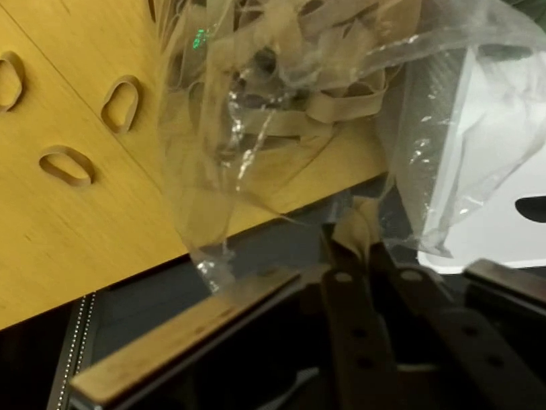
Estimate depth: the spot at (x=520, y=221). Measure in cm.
39.6 cm
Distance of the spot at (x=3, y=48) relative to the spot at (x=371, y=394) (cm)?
39.8 cm
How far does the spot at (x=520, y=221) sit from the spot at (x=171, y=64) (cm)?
30.2 cm
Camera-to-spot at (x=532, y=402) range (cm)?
7.6 cm
